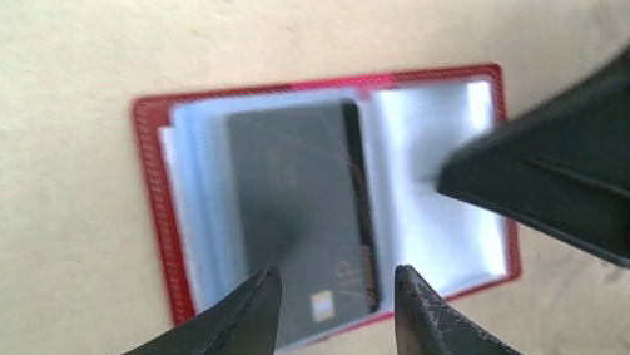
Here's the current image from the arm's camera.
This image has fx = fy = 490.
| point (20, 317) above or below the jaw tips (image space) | below |
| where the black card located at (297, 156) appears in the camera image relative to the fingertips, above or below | above |
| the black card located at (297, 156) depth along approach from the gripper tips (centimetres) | 5 |
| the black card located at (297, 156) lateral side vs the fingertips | left |
